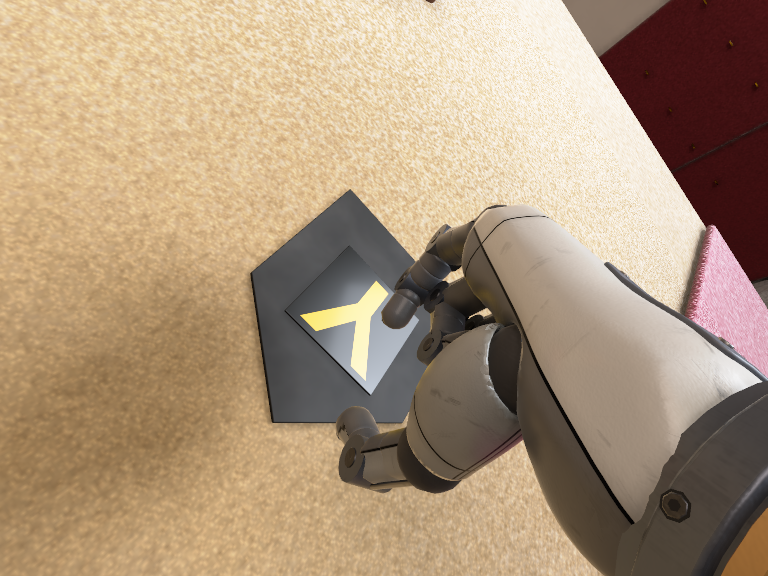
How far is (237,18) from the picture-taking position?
0.30 metres

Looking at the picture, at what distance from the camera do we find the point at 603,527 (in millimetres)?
67

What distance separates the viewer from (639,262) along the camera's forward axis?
23.23 inches

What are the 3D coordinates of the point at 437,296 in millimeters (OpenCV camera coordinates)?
(24, 4, 182)

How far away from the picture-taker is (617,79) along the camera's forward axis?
1789mm

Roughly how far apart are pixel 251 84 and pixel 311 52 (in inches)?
3.08

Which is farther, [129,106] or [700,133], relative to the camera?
[700,133]

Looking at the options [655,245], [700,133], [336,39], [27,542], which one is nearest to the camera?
[27,542]

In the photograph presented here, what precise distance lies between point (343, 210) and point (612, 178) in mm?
541

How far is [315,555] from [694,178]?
7.120ft

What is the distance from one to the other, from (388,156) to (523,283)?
0.893 ft

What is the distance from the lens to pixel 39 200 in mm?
190

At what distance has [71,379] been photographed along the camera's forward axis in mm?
174

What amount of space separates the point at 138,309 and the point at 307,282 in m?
0.09

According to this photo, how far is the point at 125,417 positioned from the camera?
0.590 feet

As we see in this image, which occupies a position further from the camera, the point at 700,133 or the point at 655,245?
the point at 700,133

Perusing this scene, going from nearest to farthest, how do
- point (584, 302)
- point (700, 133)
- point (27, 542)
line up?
point (584, 302) < point (27, 542) < point (700, 133)

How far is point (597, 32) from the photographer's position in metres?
1.82

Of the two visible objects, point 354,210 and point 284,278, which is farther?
point 354,210

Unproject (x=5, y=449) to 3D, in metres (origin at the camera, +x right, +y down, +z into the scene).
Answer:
(-0.142, 0.061, 0.155)

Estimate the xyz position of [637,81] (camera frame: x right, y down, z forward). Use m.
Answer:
(1.074, -0.875, 1.751)

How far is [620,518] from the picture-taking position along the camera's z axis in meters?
0.06

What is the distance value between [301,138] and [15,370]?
0.21 m
